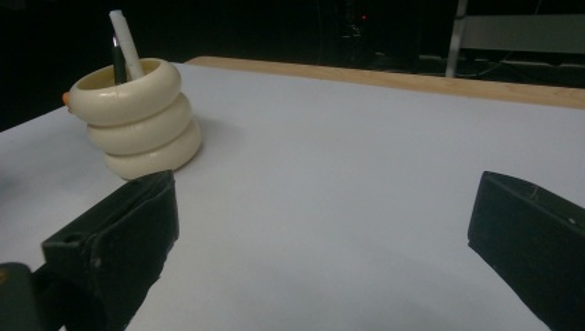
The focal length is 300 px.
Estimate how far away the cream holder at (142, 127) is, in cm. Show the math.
Actual span ≈ 9.5 cm
Opposite edges: (90, 137), (187, 101)
Span in pixels = √((187 - 90)² + (137 - 101)²) = 103 px
Depth = focal length × actual span / span in pixels = 300 × 9.5 / 103 = 27.7 cm
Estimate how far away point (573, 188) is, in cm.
22.4
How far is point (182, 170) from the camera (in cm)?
31.8
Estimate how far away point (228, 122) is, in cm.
39.0
